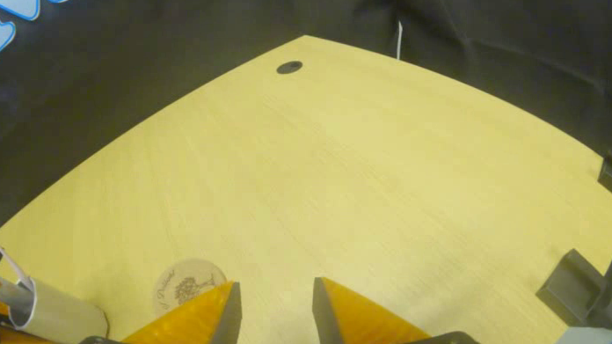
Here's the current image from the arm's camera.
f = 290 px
From the lens, the spot at pixel 98,169 is about 48.8 centimetres away.
From the lens, the coaster @ 181,280 is about 24.9 centimetres away.
From the lens, the cup @ 59,315 is about 15.7 centimetres away.
